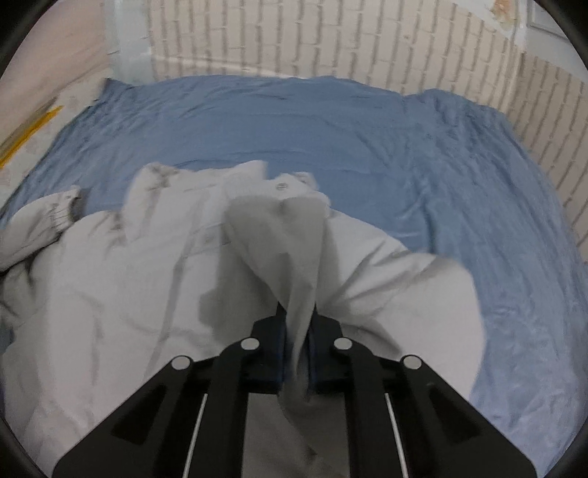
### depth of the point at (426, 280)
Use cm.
11.6 centimetres

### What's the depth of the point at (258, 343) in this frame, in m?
0.078 metres

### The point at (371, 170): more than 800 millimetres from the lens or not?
no

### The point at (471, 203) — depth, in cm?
35.4 centimetres

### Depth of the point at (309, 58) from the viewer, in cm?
71.5 centimetres

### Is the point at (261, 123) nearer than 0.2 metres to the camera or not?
no

